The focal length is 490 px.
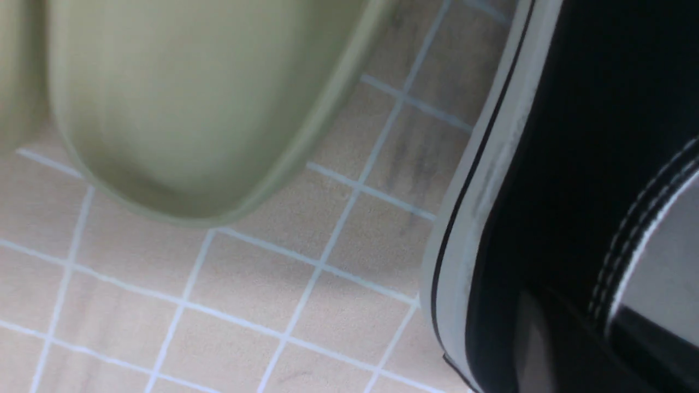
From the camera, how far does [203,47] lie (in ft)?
0.533

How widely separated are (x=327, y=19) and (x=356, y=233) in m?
0.091

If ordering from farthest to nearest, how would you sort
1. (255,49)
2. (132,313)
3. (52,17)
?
1. (132,313)
2. (255,49)
3. (52,17)

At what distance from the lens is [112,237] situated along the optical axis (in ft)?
0.669

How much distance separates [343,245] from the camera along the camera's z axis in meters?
0.214

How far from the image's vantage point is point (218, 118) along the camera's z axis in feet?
0.566

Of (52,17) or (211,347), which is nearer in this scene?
(52,17)

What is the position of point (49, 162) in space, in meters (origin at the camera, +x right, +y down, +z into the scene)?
(-0.119, -0.016, 0.191)

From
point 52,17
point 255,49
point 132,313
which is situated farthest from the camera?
point 132,313

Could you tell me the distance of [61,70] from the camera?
0.485ft

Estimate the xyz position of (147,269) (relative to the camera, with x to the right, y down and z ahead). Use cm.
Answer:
(-9.0, 2.7, 21.0)

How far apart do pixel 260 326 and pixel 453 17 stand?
0.153m

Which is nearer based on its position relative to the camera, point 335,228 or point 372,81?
point 372,81

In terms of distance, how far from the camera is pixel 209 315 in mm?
221

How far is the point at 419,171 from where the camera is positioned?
0.204 metres

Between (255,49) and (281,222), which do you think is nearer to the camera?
(255,49)

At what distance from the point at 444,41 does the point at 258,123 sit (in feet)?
0.249

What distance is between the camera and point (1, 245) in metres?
0.202

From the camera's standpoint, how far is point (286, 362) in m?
0.233

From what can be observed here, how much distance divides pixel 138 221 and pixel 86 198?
0.070 feet

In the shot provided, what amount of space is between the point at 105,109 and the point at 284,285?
100mm

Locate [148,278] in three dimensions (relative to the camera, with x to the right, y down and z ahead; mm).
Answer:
(-90, 31, 212)

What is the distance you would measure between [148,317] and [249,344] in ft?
0.149
